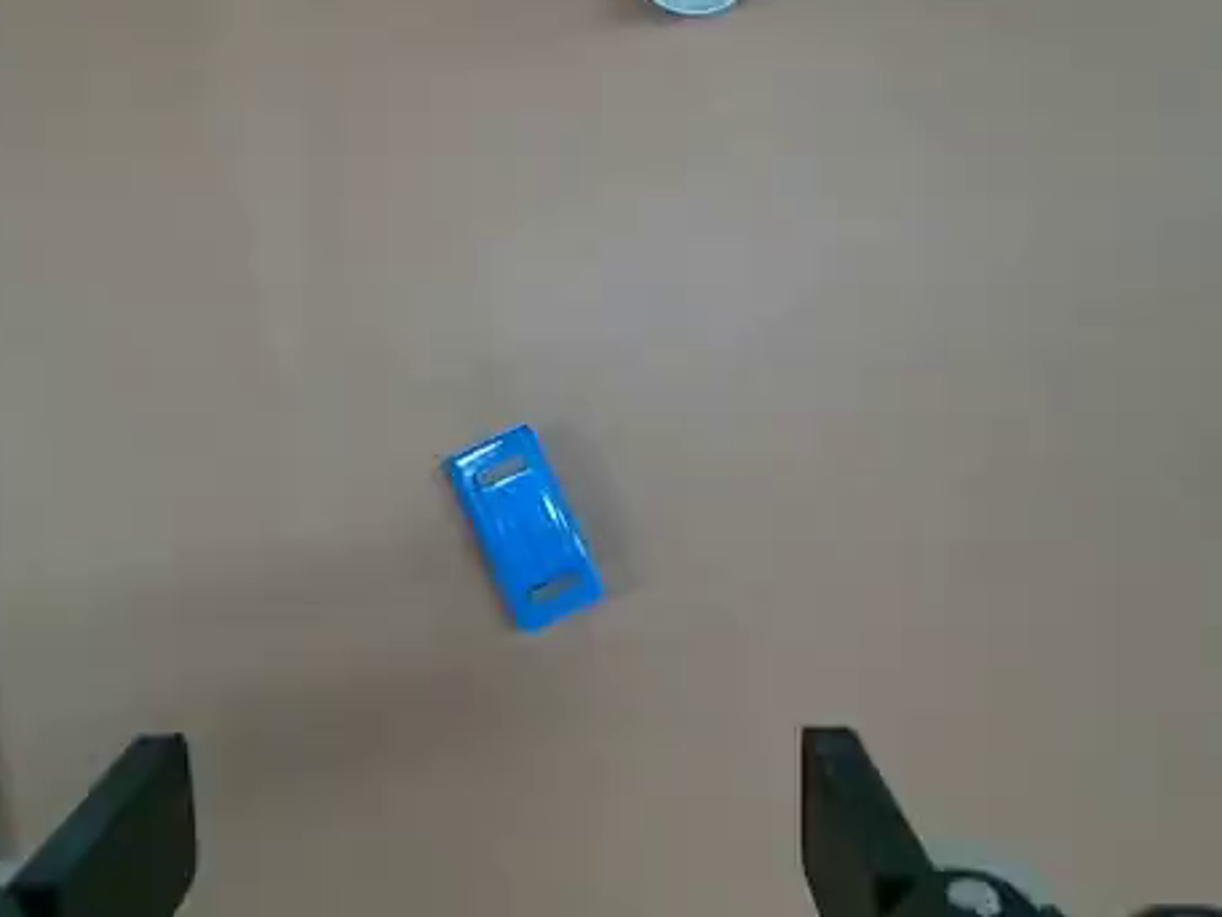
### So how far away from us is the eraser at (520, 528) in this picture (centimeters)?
57.7

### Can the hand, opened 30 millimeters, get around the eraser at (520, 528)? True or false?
false

